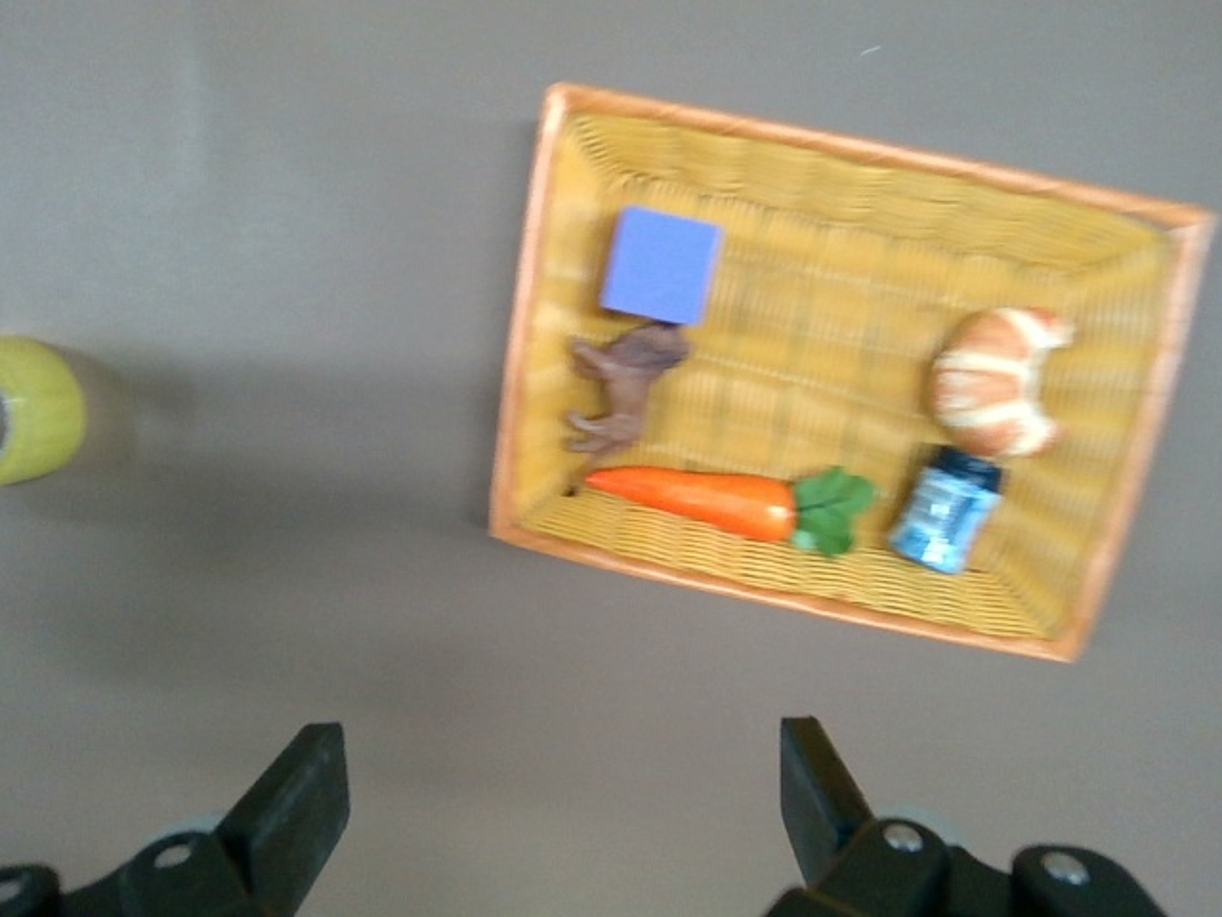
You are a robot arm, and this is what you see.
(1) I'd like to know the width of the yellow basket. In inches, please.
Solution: 15.7in.
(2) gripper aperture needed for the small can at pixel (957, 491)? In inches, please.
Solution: 1.8in.
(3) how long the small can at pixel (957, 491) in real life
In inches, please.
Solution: 3.0in.
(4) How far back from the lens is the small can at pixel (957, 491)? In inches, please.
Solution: 18.7in.
